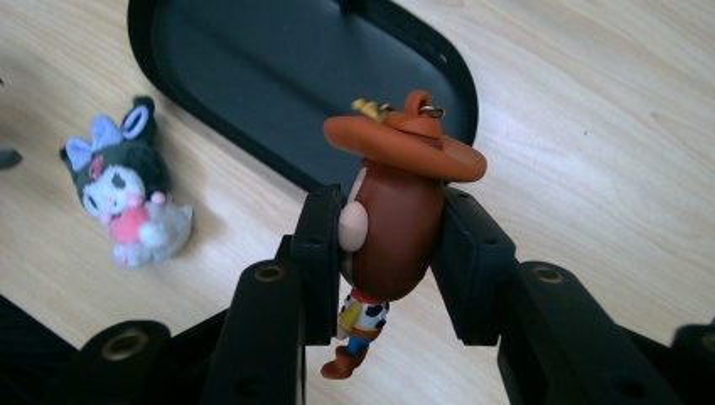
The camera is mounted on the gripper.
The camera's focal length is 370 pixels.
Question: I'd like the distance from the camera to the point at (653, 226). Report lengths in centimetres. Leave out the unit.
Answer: 28.4

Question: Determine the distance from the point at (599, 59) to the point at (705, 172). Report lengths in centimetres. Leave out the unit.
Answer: 11.9

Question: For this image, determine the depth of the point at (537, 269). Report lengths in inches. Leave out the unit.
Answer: 2.9

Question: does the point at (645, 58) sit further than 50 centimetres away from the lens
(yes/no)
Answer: no

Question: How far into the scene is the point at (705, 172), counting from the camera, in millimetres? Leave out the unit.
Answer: 281

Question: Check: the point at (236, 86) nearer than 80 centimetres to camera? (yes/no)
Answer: yes

